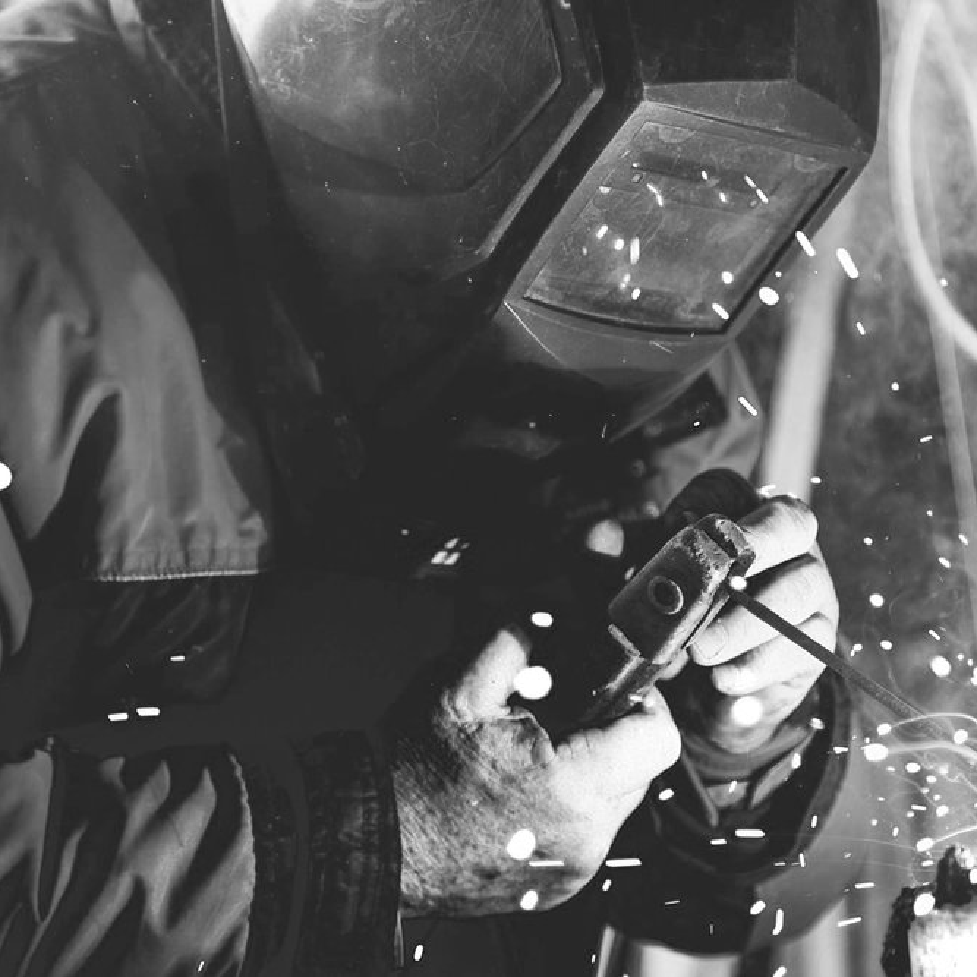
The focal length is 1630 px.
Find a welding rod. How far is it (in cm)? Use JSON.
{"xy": [819, 651], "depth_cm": 76.4}
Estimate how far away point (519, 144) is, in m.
0.712
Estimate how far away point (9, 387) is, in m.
0.648
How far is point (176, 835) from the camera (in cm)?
63.0
